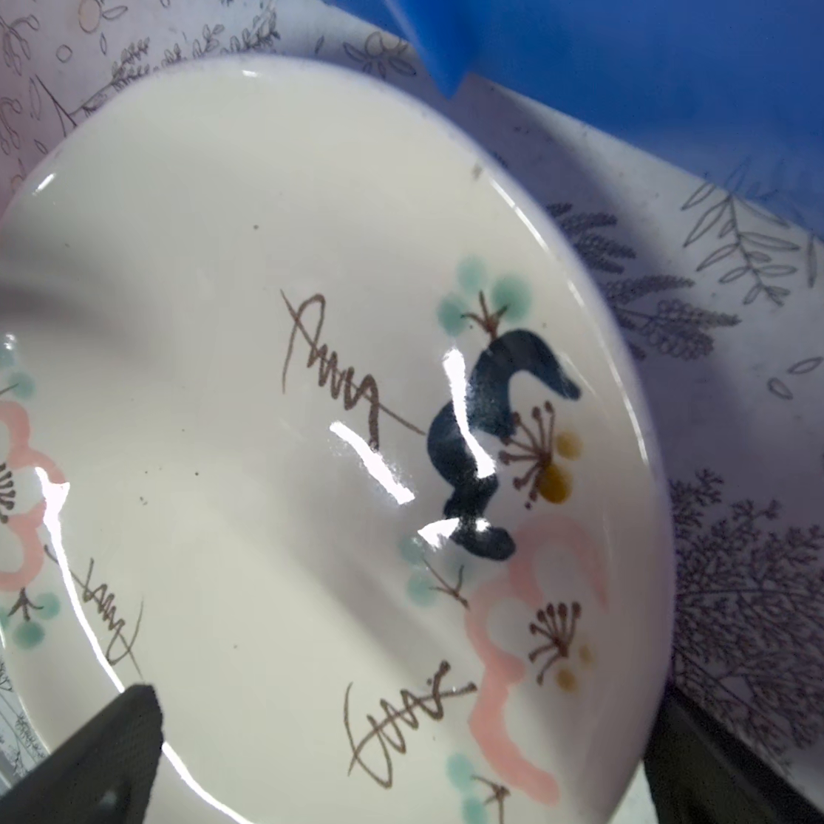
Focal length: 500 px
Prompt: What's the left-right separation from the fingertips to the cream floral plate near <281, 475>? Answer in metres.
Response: Left: 0.029 metres.

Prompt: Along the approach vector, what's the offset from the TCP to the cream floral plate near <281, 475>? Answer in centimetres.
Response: 4.9 centimetres.

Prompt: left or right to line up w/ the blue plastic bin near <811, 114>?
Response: Right.

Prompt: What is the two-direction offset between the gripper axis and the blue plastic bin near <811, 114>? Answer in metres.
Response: Right: 0.070 metres / up: 0.094 metres.

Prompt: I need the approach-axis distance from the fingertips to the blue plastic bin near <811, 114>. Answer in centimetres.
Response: 3.4 centimetres.

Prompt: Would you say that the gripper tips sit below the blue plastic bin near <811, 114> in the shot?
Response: Yes.

